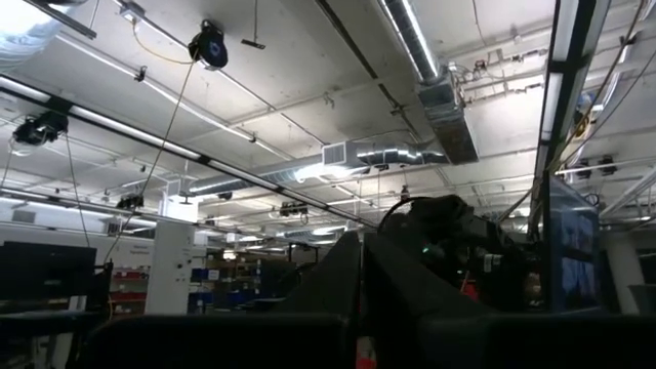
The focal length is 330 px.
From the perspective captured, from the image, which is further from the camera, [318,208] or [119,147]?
[318,208]

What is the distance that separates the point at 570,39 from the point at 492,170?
3041 millimetres

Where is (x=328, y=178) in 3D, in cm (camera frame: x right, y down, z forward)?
(-3.4, -12.3, 493.2)

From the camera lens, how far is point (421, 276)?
0.072 metres

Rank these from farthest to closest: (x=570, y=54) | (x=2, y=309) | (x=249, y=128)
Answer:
(x=249, y=128)
(x=2, y=309)
(x=570, y=54)

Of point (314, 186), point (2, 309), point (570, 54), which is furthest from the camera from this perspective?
point (314, 186)

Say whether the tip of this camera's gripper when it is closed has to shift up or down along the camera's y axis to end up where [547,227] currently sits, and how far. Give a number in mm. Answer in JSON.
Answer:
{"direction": "down", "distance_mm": 91}

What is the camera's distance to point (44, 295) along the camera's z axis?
2363 mm

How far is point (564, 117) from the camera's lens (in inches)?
81.72

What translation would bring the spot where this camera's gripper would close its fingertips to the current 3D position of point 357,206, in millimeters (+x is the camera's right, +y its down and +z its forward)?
(422, 298, 5336)

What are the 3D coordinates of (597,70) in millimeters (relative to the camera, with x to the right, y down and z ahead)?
(2046, -899, 2516)

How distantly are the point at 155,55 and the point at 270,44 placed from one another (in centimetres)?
93.6

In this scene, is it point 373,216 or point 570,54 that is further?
point 373,216

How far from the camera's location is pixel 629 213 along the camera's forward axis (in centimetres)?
421.5

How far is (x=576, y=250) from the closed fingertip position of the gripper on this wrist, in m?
1.183

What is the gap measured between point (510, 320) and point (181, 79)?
3.332 m

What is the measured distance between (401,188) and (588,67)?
3466 millimetres

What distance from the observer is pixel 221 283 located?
5139 millimetres

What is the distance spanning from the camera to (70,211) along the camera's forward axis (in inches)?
206.80

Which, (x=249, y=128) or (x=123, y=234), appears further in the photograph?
(x=123, y=234)

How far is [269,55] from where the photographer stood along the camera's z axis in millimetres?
2749

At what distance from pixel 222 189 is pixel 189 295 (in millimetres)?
1997

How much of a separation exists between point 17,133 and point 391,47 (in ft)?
12.304

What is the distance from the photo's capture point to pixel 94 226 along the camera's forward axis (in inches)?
210.92

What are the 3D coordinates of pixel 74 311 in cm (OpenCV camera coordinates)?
(-192.7, 93.1, 246.0)

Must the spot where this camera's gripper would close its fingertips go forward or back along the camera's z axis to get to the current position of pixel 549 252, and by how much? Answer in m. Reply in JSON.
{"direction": "forward", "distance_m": 0.767}

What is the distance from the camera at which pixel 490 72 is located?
8.817 feet
